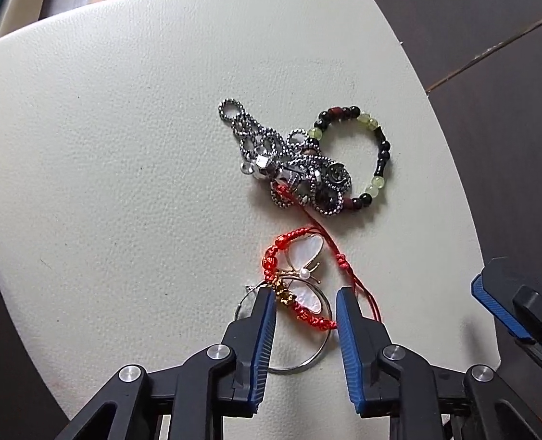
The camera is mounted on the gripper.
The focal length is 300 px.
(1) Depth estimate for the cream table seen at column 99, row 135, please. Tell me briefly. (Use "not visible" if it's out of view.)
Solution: I'd say 0.126 m.
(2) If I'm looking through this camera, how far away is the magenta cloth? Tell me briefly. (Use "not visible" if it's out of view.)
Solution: not visible
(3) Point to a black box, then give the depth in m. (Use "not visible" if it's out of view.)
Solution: not visible
